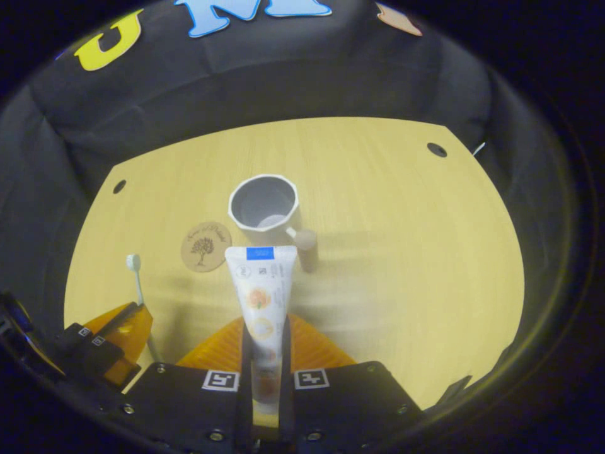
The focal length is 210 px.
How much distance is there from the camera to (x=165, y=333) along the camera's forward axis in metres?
0.21

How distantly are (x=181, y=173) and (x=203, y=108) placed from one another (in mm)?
249

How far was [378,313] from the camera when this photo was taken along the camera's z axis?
0.23 m

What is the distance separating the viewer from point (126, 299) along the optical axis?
226mm

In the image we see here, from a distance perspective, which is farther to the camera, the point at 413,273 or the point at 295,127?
the point at 295,127

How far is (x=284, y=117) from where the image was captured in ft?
1.62

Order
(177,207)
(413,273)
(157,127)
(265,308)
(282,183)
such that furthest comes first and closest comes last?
(157,127)
(177,207)
(413,273)
(282,183)
(265,308)

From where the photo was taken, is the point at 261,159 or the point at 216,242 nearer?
the point at 216,242

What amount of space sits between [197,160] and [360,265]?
39.3cm

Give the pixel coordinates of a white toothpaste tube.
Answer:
(261, 291)

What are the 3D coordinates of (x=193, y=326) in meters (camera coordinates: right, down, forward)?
(-0.139, 0.149, 0.218)

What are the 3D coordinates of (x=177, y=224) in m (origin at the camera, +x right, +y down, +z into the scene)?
(-0.205, -0.010, 0.301)

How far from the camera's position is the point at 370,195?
33.5cm

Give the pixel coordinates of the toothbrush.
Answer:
(133, 261)

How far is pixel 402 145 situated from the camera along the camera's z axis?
409 millimetres

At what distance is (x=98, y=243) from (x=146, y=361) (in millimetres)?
299

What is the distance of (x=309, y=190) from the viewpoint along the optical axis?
340 mm

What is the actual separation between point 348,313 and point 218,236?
21.5 cm

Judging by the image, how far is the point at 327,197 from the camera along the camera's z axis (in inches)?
13.12
